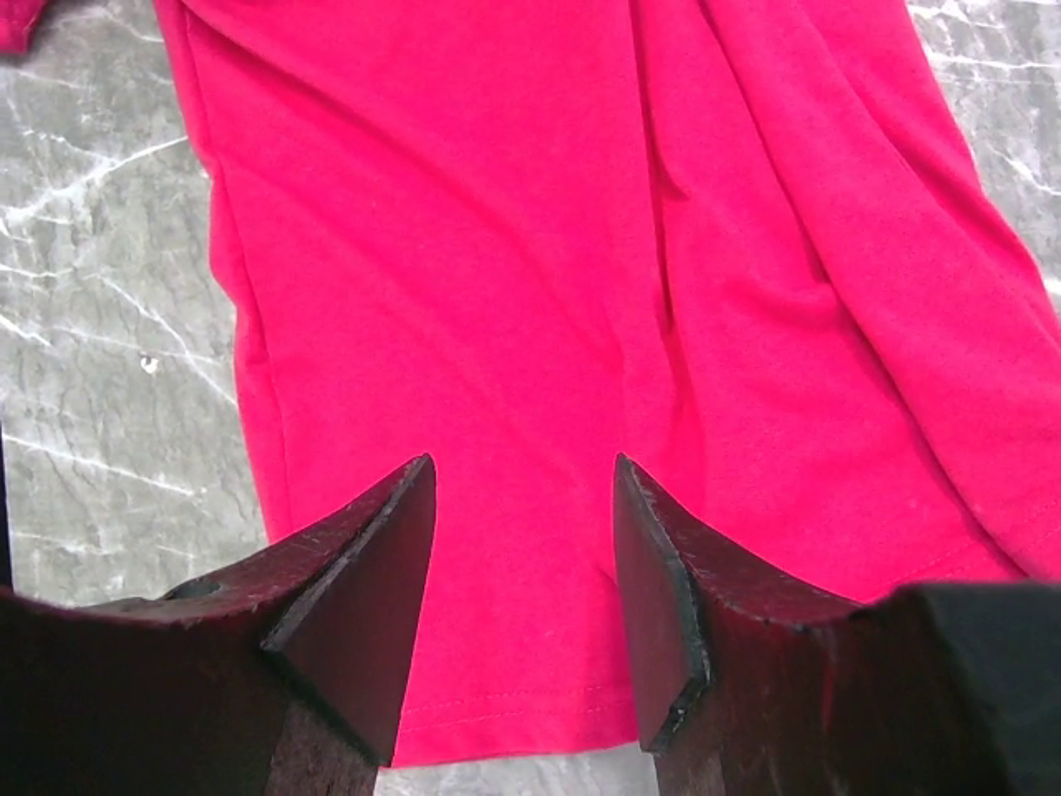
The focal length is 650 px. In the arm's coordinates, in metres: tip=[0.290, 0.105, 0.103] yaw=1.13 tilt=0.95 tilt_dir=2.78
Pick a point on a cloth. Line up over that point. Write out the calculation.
Cloth: pixel (528, 241)
Spot straight below the gripper: (561, 461)
Offset right in the image ~ -0.012 m
Offset up in the image ~ 0.082 m
Image right, in the arm's axes = (cos(yaw), sin(yaw)) = (cos(1.13), sin(1.13)) = (0.427, 0.904)
Image up, in the arm's axes = (-sin(yaw), cos(yaw)) = (-0.904, 0.427)
Move = offset right * image right + offset up * image up = -0.012 * (0.427, 0.904) + 0.082 * (-0.904, 0.427) = (-0.079, 0.024) m
New position = tip + move = (0.290, 0.105) + (-0.079, 0.024) = (0.211, 0.129) m
Distance to move = sqrt((-0.079)**2 + 0.024**2) = 0.083 m
Already lined up (within 0.02 m)? 0.083 >= 0.02, so no
